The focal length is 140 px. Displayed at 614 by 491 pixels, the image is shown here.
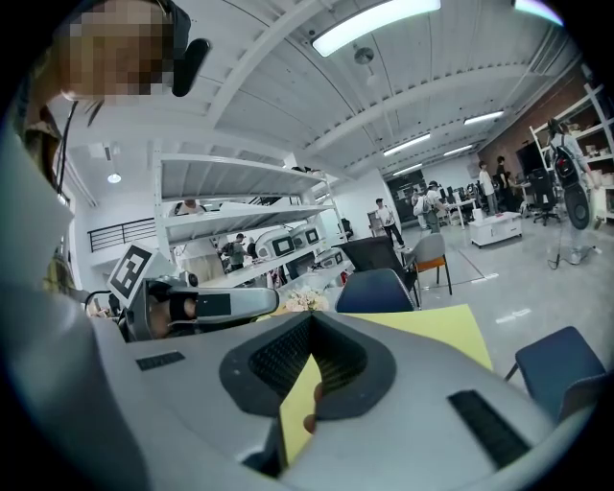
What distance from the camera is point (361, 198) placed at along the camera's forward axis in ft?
16.568

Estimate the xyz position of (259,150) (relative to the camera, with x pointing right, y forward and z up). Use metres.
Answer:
(-0.800, 1.959, 1.414)

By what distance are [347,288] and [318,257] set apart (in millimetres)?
1260

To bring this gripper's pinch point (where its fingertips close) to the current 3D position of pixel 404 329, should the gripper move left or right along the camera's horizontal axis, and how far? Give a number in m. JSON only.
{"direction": "right", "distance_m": 0.301}

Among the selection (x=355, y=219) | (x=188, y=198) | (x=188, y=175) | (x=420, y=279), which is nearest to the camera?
(x=188, y=175)

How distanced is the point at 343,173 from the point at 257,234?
3.837 meters

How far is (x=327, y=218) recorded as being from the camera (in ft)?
19.824

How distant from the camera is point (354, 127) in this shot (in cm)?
208.6

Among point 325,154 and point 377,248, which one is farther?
point 325,154

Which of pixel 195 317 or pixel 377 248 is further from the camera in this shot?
pixel 377 248

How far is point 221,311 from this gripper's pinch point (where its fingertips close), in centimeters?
7.5

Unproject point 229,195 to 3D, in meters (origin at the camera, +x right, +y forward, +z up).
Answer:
(-0.921, 1.474, 0.522)

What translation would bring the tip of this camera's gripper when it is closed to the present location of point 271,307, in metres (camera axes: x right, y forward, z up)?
(-0.032, 0.028, -0.013)

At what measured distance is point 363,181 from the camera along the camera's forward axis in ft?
15.830

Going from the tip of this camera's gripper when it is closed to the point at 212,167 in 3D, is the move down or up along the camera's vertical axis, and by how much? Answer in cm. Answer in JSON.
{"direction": "up", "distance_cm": 61.3}

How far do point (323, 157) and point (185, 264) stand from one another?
3571mm

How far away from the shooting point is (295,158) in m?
2.413

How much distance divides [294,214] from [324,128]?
1878mm

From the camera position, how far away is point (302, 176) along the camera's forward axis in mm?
1687

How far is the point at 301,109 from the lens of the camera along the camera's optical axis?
65.82 inches

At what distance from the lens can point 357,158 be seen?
151.43 inches

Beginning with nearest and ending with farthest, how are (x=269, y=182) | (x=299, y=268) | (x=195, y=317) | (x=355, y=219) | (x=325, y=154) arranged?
(x=195, y=317), (x=269, y=182), (x=299, y=268), (x=325, y=154), (x=355, y=219)

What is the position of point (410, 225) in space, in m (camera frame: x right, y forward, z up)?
(3.771, 4.876, 0.583)

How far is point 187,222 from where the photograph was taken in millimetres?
658

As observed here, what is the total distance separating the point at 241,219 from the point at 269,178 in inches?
24.57

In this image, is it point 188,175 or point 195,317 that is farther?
point 188,175

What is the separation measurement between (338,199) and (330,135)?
3.299 metres
